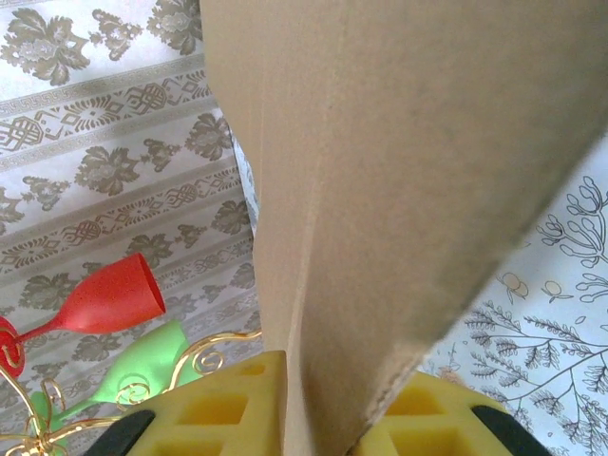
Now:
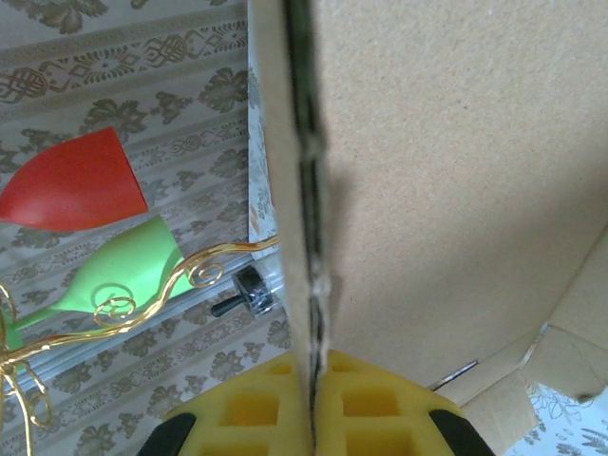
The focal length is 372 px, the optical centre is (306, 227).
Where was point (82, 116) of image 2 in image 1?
[124, 249]
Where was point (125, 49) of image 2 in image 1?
[152, 199]
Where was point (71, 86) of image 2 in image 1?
[116, 229]
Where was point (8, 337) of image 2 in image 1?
[51, 423]
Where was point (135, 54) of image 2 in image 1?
[159, 201]
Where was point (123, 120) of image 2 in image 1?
[154, 248]
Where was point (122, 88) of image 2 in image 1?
[152, 226]
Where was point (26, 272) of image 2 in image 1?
[81, 384]
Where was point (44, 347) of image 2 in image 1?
[77, 428]
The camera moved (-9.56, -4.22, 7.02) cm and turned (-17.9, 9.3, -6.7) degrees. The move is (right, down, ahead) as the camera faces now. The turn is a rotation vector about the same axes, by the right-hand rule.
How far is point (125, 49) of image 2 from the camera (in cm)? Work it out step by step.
Match in image 1: (152, 199)
Lens distortion: small
Corrected for the turn = (152, 199) rotated by (17.9, -9.3, 6.7) degrees = (70, 41)
Shift in x = 70 - 125 = -55 px
Pixels from centre = 70 - 306 = -236 px
Depth = (focal length * move right - pixels from centre * move ahead) / shift = (372 * (-9.56) - (-236) * 7.02) / (-55) = (-3556.32 - (-1656.72)) / (-55) = -1899.6 / (-55) = 34.5 cm
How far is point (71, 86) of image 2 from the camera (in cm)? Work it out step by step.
Match in image 1: (116, 229)
Lens distortion: small
Corrected for the turn = (116, 229) rotated by (17.9, -9.3, 6.7) degrees = (25, 72)
Shift in x = 25 - 71 = -46 px
Pixels from centre = 25 - 306 = -281 px
Depth = (focal length * move right - pixels from centre * move ahead) / shift = (372 * (-9.56) - (-281) * 7.02) / (-46) = (-3556.32 - (-1972.62)) / (-46) = -1583.7 / (-46) = 34.4 cm
